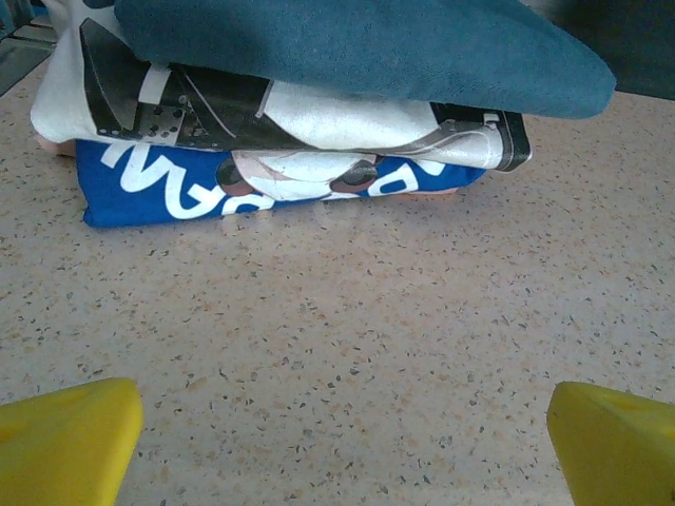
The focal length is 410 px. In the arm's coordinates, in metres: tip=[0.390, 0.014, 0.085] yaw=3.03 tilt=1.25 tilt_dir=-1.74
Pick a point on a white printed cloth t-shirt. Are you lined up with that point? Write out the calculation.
White printed cloth t-shirt: at (316, 111)
Where the gripper would land, going straight down: (308, 490)
Offset right in the picture ≈ -0.012 m
Offset up in the picture ≈ 0.127 m
Picture right, in the arm's axes = (cos(yaw), sin(yaw)) = (cos(3.03), sin(3.03)) = (-0.994, 0.111)
Picture up, in the arm's axes = (-sin(yaw), cos(yaw)) = (-0.111, -0.994)
Move = offset right × picture right + offset up × picture up = -0.012 × (-0.994, 0.111) + 0.127 × (-0.111, -0.994) = (-0.002, -0.128) m
Target = tip + move = (0.390, 0.014) + (-0.002, -0.128) = (0.388, -0.114) m
Distance to move = √((-0.002)² + (-0.128)²) = 0.128 m
Lined up (within 0.02 m)? 0.128 ≥ 0.02, so no
